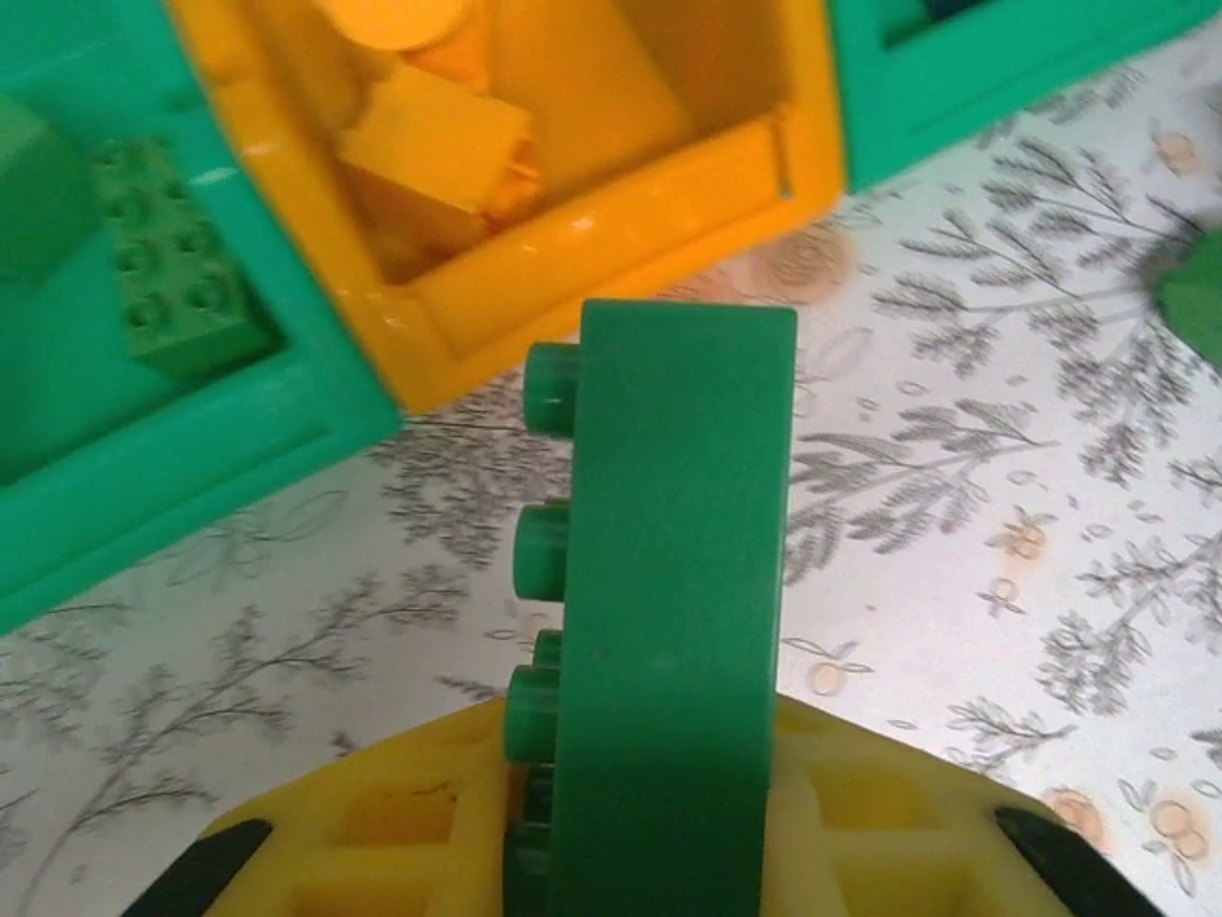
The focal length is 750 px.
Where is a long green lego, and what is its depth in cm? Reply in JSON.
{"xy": [652, 707], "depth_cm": 6.7}
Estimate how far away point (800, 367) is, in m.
0.21
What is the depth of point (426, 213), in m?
0.19
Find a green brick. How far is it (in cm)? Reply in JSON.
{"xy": [193, 319], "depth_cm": 18.7}
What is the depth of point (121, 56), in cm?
22.7
